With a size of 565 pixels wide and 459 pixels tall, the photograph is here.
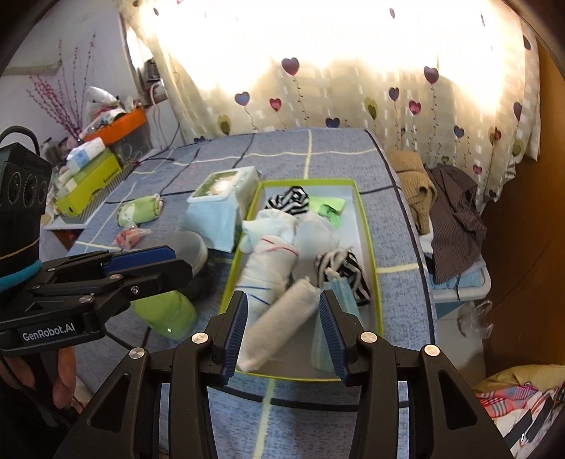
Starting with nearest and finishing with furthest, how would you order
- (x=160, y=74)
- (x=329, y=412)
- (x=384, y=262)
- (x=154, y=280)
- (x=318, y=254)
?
(x=154, y=280) → (x=329, y=412) → (x=318, y=254) → (x=384, y=262) → (x=160, y=74)

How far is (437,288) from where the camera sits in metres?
0.531

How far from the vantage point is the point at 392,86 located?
451 mm

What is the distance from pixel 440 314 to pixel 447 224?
37.6 centimetres

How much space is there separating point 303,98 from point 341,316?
696mm

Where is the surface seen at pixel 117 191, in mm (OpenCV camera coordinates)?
(-522, -155, 531)

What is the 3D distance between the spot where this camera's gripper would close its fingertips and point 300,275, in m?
0.097

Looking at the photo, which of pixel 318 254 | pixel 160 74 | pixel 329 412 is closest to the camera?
pixel 329 412

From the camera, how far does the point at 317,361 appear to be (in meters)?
0.169

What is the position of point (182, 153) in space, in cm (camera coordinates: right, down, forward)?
(-32.4, -28.2, 61.6)

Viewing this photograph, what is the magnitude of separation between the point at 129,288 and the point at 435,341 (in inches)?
10.42

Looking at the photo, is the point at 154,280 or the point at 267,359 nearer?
the point at 154,280

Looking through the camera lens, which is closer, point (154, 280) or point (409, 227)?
point (154, 280)

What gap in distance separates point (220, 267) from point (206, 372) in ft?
0.747

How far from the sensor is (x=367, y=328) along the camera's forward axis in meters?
0.195

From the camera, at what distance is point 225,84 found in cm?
53.2

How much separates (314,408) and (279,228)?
0.199m

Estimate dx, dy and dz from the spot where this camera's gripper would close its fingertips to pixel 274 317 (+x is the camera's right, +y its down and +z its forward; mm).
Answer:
(-8, 32, 56)

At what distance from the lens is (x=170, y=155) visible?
633 millimetres

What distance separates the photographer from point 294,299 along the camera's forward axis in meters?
0.190

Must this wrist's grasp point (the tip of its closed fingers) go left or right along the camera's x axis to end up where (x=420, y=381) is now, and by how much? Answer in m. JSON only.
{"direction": "right", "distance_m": 0.049}

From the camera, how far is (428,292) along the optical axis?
203 millimetres

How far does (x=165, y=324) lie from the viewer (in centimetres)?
18.5

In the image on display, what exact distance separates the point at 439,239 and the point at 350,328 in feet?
2.052

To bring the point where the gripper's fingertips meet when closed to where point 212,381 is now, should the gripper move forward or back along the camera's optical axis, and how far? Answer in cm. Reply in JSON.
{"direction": "back", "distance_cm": 6.8}

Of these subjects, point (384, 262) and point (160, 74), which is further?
point (160, 74)

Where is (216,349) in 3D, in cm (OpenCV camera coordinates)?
(-2.4, 4.0, 7.0)
